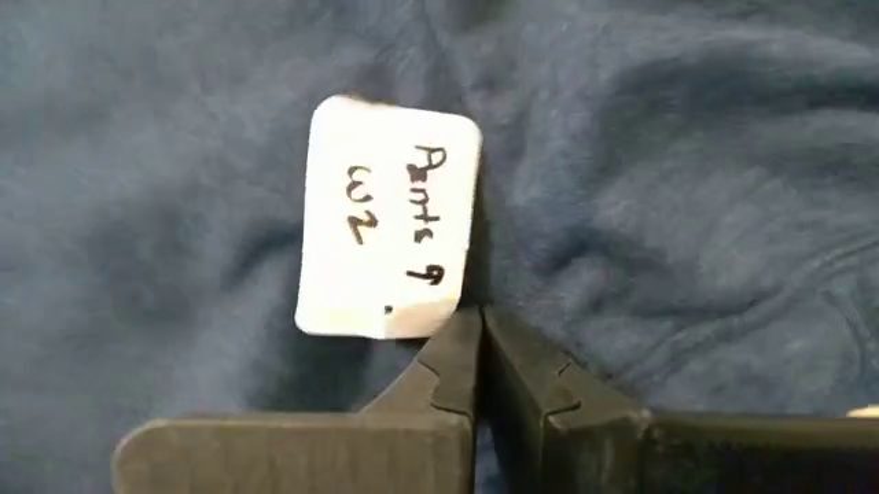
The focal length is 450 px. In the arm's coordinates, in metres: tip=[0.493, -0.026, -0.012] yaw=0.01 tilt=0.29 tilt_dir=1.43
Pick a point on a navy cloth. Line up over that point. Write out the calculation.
Navy cloth: at (676, 238)
Going straight down, the gripper lands at: (483, 328)
Gap right in the image ~ 0.044 m
Gap up in the image ~ 0.022 m
Image right, in the arm's axes = (cos(yaw), sin(yaw)) = (cos(0.01), sin(0.01)) = (1.000, 0.010)
Image up, in the arm's axes = (-sin(yaw), cos(yaw)) = (-0.010, 1.000)
Move = gap right * image right + gap up * image up = 0.044 * (1.000, 0.010) + 0.022 * (-0.010, 1.000) = (0.044, 0.022) m
New position = tip + move = (0.493, -0.026) + (0.044, 0.022) = (0.537, -0.004) m
Distance to move = sqrt(0.044**2 + 0.022**2) = 0.049 m
Lined up already (within 0.02 m)? 0.049 >= 0.02, so no
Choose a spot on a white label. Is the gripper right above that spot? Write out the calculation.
White label: at (392, 170)
Going straight down, the gripper lands at: (483, 328)
Gap right in the image ~ -0.021 m
Gap up in the image ~ 0.036 m
Image right, in the arm's axes = (cos(yaw), sin(yaw)) = (cos(0.01), sin(0.01)) = (1.000, 0.010)
Image up, in the arm's axes = (-sin(yaw), cos(yaw)) = (-0.010, 1.000)
Move = gap right * image right + gap up * image up = -0.021 * (1.000, 0.010) + 0.036 * (-0.010, 1.000) = (-0.021, 0.036) m
New position = tip + move = (0.493, -0.026) + (-0.021, 0.036) = (0.472, 0.010) m
Distance to move = sqrt((-0.021)**2 + 0.036**2) = 0.042 m
Lined up (within 0.02 m)? 0.042 >= 0.02, so no
